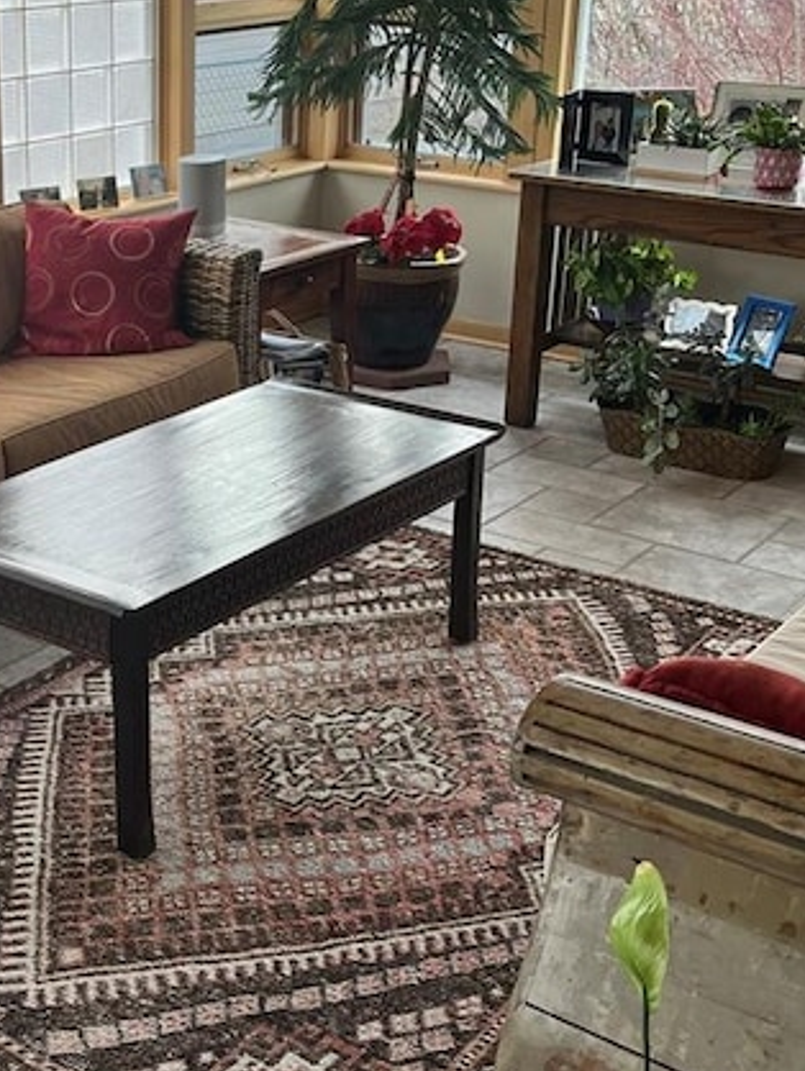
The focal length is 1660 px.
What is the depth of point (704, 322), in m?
5.234
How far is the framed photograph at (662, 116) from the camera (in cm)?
514.1
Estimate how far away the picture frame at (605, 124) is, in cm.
503.1
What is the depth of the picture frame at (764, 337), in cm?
501.6
